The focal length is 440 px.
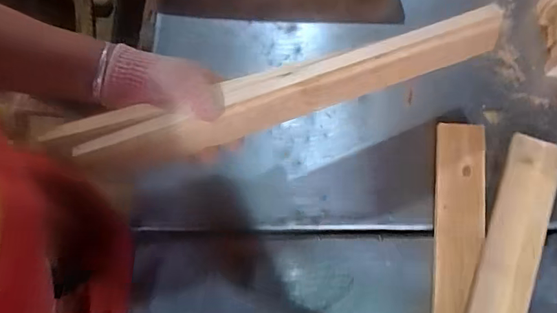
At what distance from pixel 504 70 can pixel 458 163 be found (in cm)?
17.2

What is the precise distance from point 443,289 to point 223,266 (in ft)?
0.91

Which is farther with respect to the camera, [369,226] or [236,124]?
[369,226]

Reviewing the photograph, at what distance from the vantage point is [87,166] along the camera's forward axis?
493 mm

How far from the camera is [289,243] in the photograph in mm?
579

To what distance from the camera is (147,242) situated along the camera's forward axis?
23.71 inches

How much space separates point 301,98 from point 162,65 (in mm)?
151

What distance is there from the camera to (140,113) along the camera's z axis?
0.48 m

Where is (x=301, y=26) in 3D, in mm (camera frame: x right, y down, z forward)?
(35, -195, 658)

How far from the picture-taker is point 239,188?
1.997 ft

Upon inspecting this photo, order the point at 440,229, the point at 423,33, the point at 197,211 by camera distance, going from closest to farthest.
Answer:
the point at 423,33 < the point at 440,229 < the point at 197,211

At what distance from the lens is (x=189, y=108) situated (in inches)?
18.28

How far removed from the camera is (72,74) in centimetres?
46.9

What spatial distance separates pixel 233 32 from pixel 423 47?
0.31m

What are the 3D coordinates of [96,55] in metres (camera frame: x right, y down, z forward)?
(-0.188, -0.105, 0.474)

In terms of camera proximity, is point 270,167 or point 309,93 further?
point 270,167

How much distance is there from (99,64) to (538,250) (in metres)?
0.54

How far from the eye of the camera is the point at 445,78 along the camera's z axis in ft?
2.02

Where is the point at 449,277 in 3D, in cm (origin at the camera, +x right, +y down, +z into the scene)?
(20.9, 14.8, 53.0)

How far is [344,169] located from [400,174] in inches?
2.97

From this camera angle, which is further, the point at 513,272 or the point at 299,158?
the point at 299,158

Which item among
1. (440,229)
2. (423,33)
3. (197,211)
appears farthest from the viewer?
(197,211)

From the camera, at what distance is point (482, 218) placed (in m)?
0.54
